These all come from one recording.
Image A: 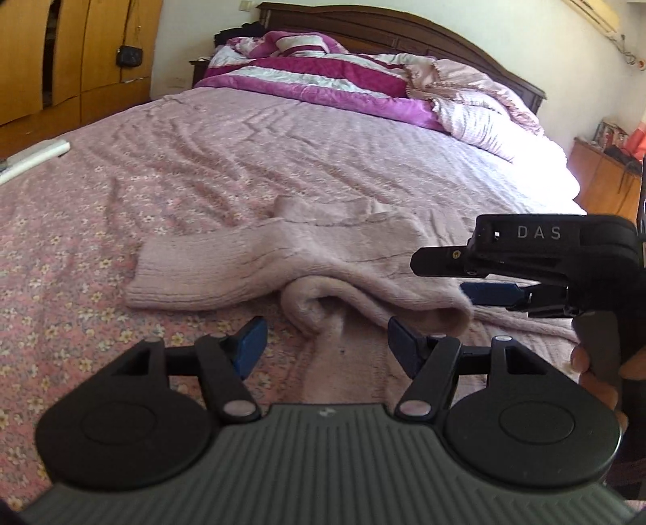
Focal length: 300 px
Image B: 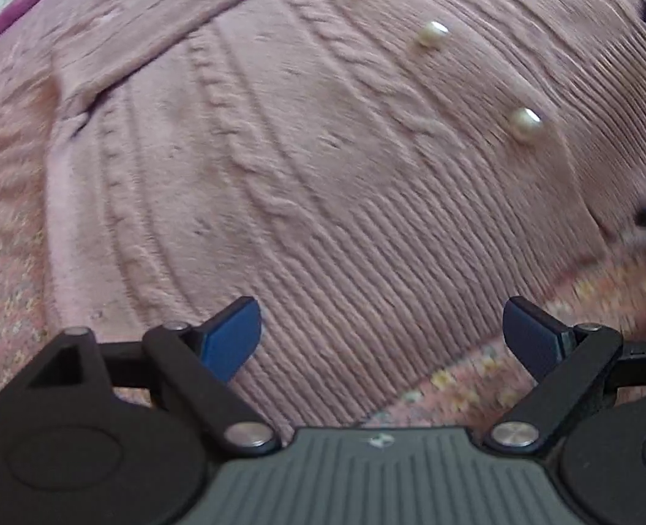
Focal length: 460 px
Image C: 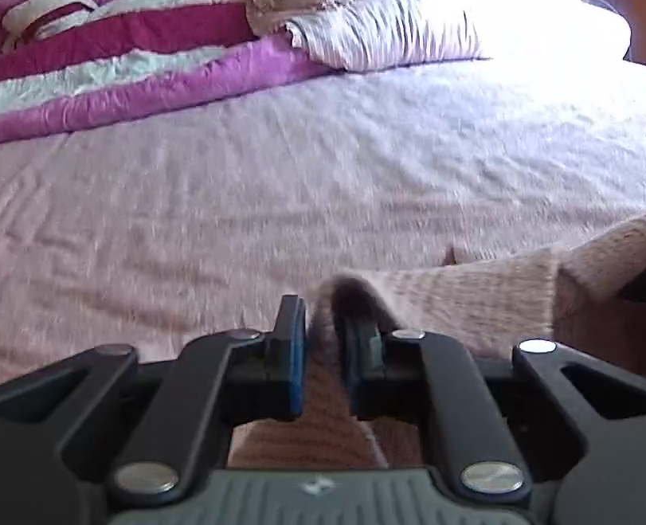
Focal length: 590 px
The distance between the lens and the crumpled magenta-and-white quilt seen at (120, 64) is 1.427 m.
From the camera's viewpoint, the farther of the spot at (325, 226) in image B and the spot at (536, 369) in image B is the spot at (325, 226) in image B.
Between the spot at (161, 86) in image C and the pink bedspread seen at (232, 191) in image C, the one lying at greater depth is the spot at (161, 86) in image C.
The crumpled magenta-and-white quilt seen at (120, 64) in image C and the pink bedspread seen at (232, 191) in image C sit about 0.934 m from each other.
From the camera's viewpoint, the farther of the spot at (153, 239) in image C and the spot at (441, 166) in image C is the spot at (441, 166) in image C.
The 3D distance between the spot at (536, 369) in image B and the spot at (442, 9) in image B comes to 0.183 m.
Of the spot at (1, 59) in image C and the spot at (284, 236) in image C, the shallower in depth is the spot at (284, 236) in image C.
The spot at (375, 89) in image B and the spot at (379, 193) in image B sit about 0.051 m from each other.
